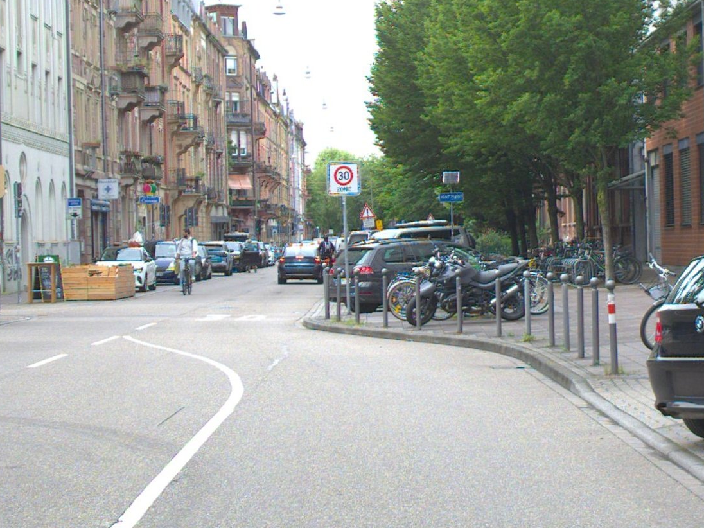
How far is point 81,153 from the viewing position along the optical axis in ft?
258

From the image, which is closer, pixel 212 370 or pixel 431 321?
pixel 212 370

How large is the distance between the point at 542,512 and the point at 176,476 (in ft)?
9.41

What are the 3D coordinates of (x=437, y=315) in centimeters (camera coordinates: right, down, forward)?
(133, 80, 3442)

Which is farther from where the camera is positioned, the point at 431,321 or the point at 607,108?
the point at 607,108

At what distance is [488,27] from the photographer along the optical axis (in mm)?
51485

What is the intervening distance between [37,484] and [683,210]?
2189 inches

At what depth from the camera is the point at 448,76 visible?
6565 cm

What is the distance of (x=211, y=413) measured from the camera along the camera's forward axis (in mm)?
19153

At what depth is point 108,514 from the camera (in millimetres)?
12017

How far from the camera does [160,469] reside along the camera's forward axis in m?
14.3

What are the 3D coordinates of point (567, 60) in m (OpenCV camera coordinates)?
(5.00, -4.70, 50.94)

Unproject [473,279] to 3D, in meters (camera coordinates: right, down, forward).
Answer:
(1.94, 0.24, 35.36)

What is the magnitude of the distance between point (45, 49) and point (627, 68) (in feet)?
85.9

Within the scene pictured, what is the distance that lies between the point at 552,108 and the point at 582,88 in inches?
172

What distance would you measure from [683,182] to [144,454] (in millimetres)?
53733

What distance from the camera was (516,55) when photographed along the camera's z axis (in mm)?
53589

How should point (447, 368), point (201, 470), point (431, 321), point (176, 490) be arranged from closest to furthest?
point (176, 490) → point (201, 470) → point (447, 368) → point (431, 321)

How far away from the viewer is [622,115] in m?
50.5

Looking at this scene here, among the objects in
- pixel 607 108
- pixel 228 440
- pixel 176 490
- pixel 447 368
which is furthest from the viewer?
pixel 607 108

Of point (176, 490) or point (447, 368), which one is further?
point (447, 368)

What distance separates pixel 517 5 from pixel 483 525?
39.8m

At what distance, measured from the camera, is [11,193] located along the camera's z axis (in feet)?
212
